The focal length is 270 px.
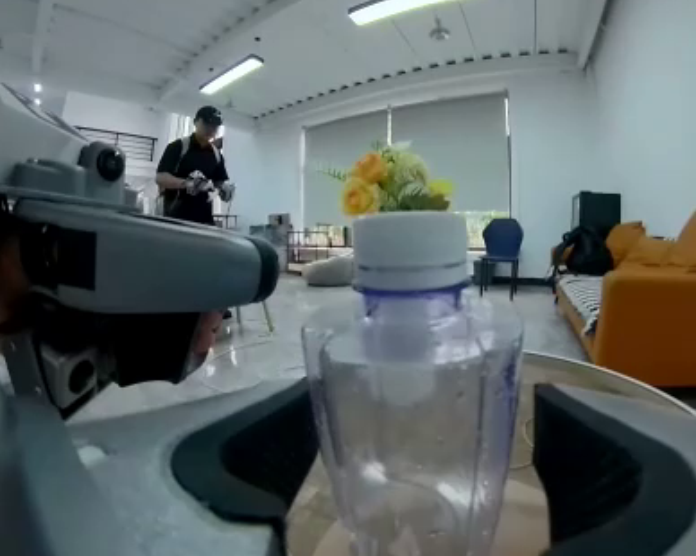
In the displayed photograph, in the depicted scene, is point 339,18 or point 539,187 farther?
point 539,187

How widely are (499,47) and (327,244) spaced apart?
391.8 cm

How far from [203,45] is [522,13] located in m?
3.67

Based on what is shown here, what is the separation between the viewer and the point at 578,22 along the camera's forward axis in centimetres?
140.9

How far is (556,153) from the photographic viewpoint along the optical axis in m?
2.39

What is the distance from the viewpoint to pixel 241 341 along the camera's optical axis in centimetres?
189.6

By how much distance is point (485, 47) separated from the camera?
2.32m

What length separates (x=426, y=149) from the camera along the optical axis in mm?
3473

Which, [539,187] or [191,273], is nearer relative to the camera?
[191,273]

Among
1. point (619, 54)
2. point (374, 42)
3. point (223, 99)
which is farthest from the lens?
point (223, 99)

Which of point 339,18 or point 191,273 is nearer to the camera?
point 191,273

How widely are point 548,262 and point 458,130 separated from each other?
218.1 cm

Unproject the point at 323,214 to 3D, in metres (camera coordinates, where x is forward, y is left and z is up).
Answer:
(4.659, 0.435, 1.077)

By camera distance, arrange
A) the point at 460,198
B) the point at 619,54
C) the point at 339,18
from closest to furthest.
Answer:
the point at 619,54
the point at 339,18
the point at 460,198

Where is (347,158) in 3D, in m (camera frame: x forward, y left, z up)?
(4.215, 0.076, 1.922)

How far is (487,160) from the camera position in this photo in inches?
118.73

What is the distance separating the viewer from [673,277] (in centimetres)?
46.7

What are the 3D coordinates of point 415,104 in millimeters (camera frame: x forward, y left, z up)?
(3427, -876, 2547)

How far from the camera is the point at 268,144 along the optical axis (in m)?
4.93

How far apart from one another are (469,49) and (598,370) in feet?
12.43

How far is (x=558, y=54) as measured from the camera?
201.9 cm

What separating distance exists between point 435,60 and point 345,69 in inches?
49.65

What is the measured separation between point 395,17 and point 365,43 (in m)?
0.61
